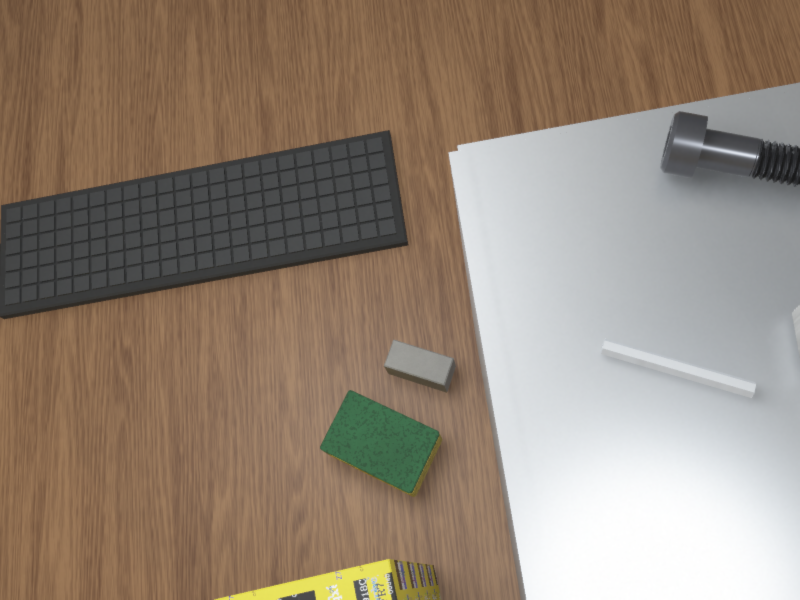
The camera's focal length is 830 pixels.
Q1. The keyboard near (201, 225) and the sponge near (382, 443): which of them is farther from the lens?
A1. The keyboard is deeper.

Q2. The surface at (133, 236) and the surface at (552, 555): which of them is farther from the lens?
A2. The surface at (133, 236) is deeper.

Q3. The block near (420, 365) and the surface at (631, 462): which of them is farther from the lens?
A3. The block near (420, 365) is deeper.

